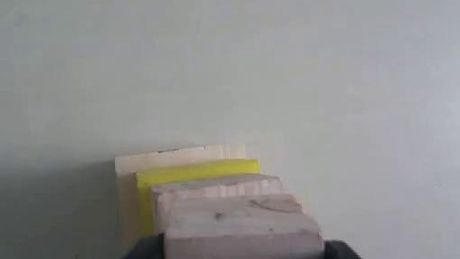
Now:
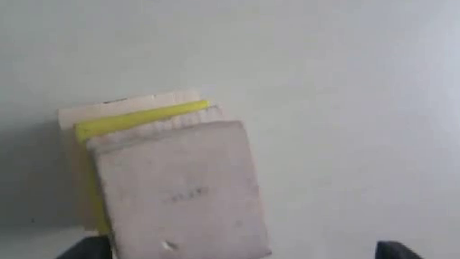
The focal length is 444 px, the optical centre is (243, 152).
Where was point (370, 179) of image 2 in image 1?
[405, 239]
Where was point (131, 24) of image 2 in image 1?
[184, 76]
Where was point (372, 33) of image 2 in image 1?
[413, 95]
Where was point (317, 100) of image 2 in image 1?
[355, 156]
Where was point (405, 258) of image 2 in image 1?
on the gripper
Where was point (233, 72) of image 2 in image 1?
[275, 126]
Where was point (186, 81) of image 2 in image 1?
[230, 132]
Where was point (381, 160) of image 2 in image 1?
[417, 220]
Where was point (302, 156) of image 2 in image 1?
[338, 210]
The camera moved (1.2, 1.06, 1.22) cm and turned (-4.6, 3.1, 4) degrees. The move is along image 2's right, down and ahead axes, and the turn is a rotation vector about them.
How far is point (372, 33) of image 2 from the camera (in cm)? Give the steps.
Same point in image 1: (413, 95)
Lens distortion: small
Without the rotation = (413, 95) rotated by (4.6, -3.1, -4) degrees = (383, 49)
Shift in y = 49 - 33 = 16 px
Pixels from centre = 49 - 152 = -103 px
Depth = (focal length * move down - pixels from centre * move ahead) / shift = (444 * 1.06 - (-103) * 1.22) / 16 = (470.64 - (-125.66)) / 16 = 596.3 / 16 = 37.3 cm
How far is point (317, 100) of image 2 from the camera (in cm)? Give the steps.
Same point in image 1: (355, 156)
Lens distortion: small
Without the rotation = (355, 156) rotated by (4.6, -3.1, -4) degrees = (329, 114)
Shift in y = 114 - 100 = 14 px
Pixels from centre = 114 - 152 = -38 px
Depth = (focal length * move down - pixels from centre * move ahead) / shift = (444 * 1.06 - (-38) * 1.22) / 14 = (470.64 - (-46.36)) / 14 = 517 / 14 = 36.9 cm
